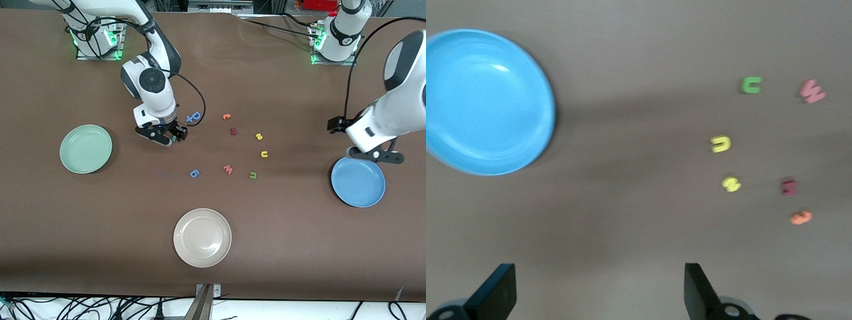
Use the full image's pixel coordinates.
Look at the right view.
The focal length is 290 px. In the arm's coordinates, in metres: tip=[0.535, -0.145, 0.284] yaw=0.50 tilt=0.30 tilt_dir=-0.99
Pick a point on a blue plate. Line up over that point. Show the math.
Blue plate: pixel (475, 102)
Where the gripper would land: (606, 130)
Gap right in the image ≈ -0.180 m
Gap up in the image ≈ 0.050 m
Image right, in the arm's axes = (cos(yaw), sin(yaw)) = (cos(0.50), sin(0.50)) = (0.878, 0.479)
Image up, in the arm's axes = (-sin(yaw), cos(yaw)) = (-0.479, 0.878)
Move = gap right × image right + gap up × image up = -0.180 × (0.878, 0.479) + 0.050 × (-0.479, 0.878) = (-0.182, -0.042) m
Target = tip + move = (0.535, -0.145) + (-0.182, -0.042) = (0.353, -0.187) m
Distance to move = √((-0.182)² + (-0.042)²) = 0.187 m
Lined up before the move (within 0.02 m)? 0.187 ≥ 0.02, so no
